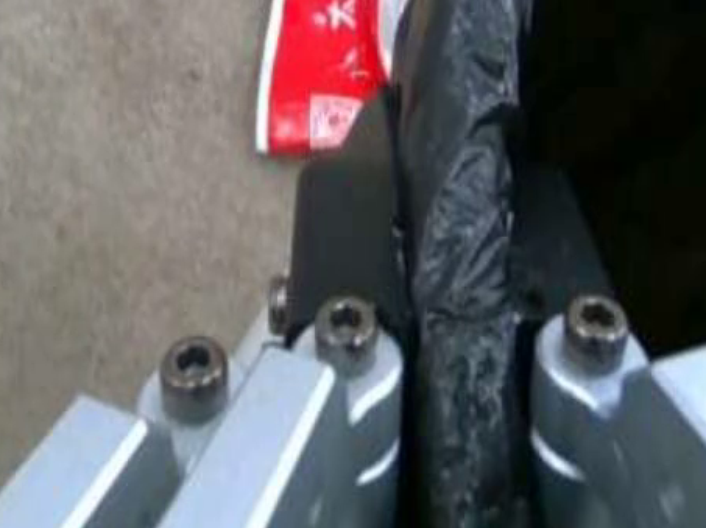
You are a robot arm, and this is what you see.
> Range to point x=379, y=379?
It's 8.9cm away.
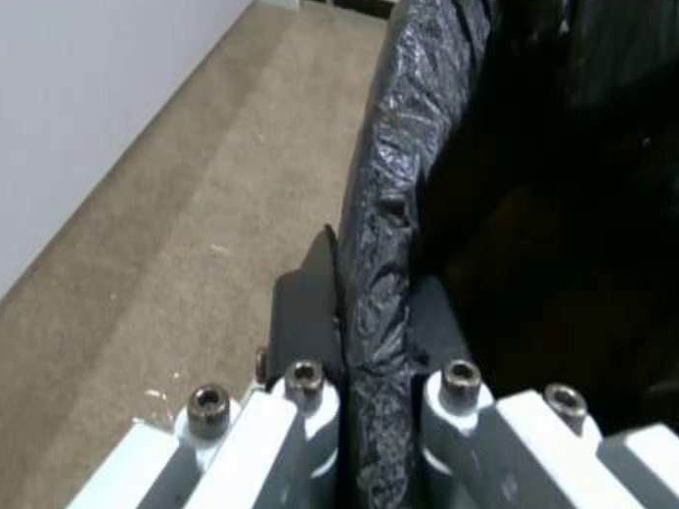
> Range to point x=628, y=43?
It's 15.6cm away.
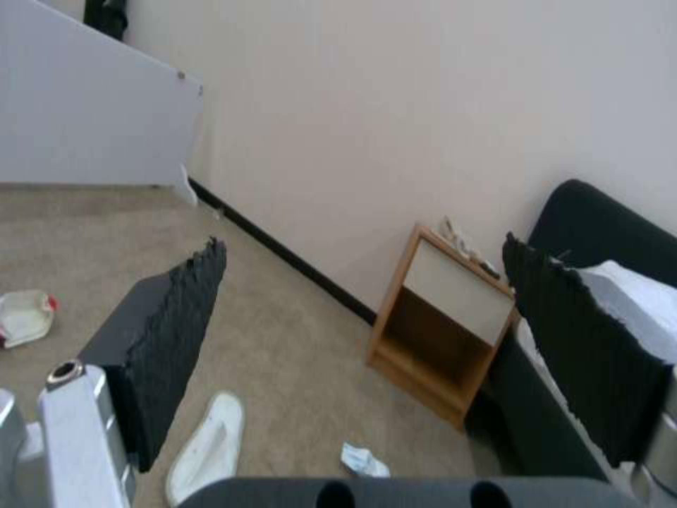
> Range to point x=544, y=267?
It's 10.7cm away.
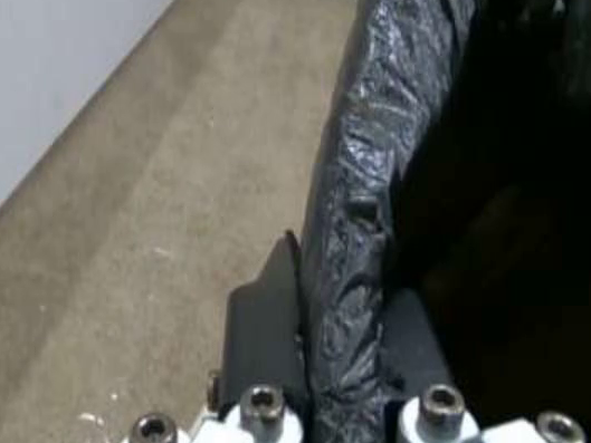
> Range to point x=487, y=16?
It's 15.4cm away.
